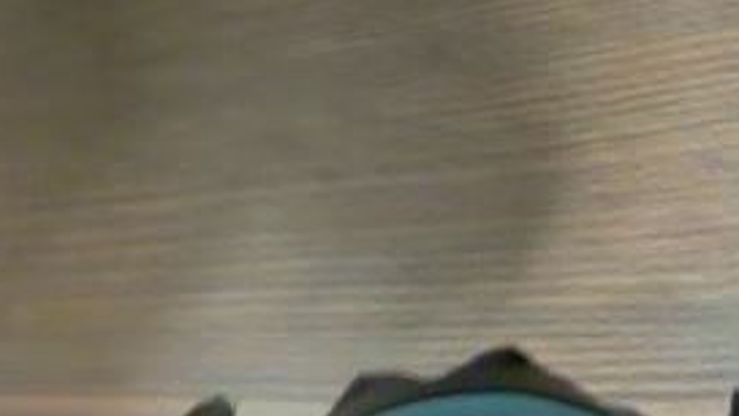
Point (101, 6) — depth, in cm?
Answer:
18.1
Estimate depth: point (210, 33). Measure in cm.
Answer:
17.3
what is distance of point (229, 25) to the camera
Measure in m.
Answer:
0.171
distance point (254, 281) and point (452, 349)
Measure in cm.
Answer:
4.1
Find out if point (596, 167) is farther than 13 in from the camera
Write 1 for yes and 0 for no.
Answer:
0
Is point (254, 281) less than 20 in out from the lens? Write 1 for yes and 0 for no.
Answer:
1
